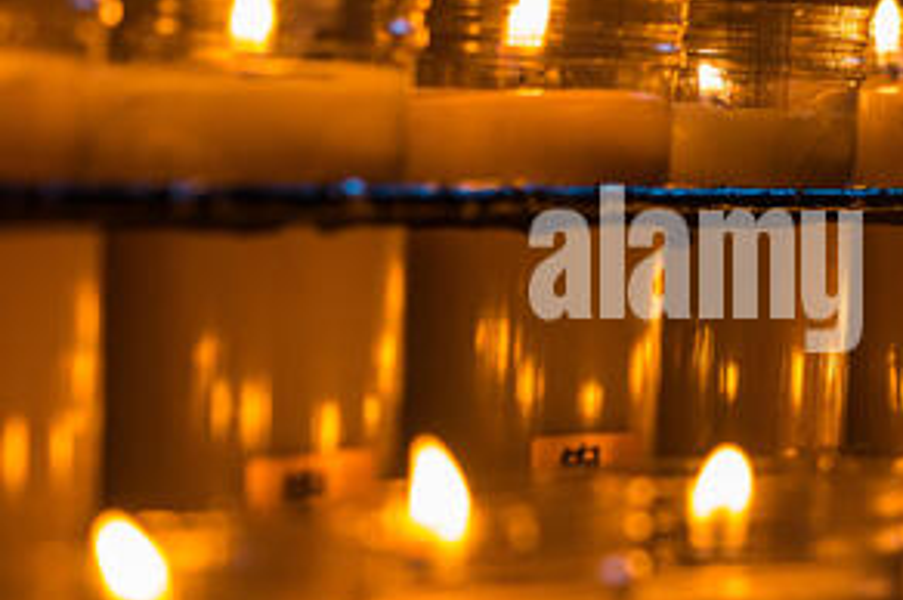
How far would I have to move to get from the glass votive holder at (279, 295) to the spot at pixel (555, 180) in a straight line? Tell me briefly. Roughly 76 millimetres in a straight line.
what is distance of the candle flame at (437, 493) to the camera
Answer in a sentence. Its depth is about 594 millimetres.
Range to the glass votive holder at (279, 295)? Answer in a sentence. The depth is 622 millimetres.
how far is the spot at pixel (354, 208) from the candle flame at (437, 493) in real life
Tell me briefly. About 63 millimetres apart.
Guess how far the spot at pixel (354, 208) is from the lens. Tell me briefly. Somewhere near 610 millimetres.
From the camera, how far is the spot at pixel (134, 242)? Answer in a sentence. I'd estimate 626 millimetres.
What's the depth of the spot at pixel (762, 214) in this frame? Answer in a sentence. Its depth is about 701 millimetres.
